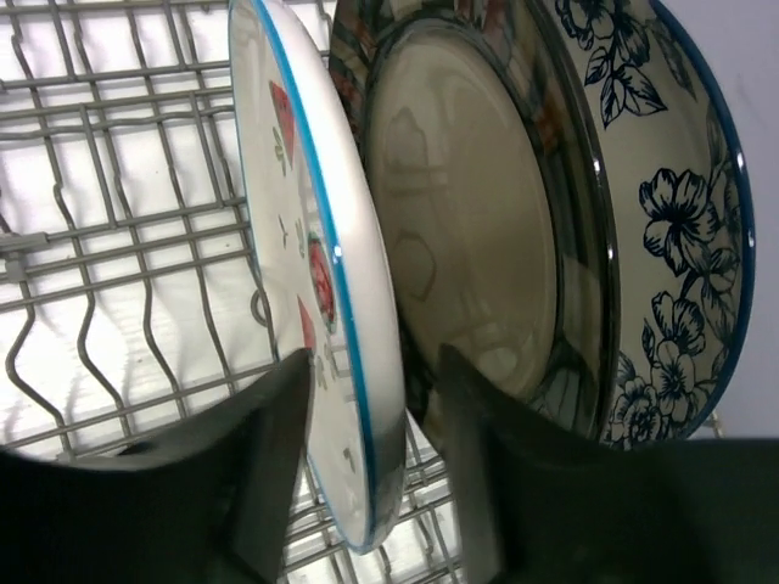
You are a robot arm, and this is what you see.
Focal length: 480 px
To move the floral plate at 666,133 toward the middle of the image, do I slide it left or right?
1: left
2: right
1
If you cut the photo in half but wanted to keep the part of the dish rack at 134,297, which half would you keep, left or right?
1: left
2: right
1
